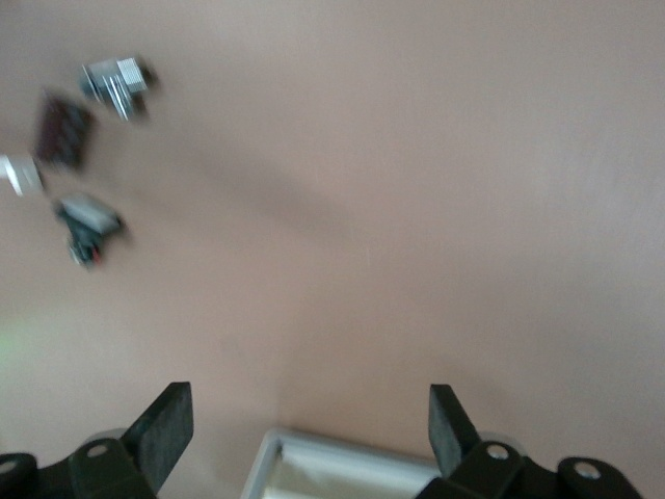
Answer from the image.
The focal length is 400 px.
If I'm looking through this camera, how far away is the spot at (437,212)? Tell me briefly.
The spot at (437,212) sits 34 centimetres from the camera.
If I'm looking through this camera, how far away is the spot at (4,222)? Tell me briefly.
The spot at (4,222) sits 42 centimetres from the camera.
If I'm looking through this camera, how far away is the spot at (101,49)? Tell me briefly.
The spot at (101,49) sits 35 centimetres from the camera.
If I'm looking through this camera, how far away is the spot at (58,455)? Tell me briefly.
The spot at (58,455) sits 51 centimetres from the camera.
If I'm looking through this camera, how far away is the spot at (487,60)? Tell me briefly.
The spot at (487,60) sits 30 centimetres from the camera.
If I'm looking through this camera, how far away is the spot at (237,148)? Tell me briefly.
The spot at (237,148) sits 35 centimetres from the camera.
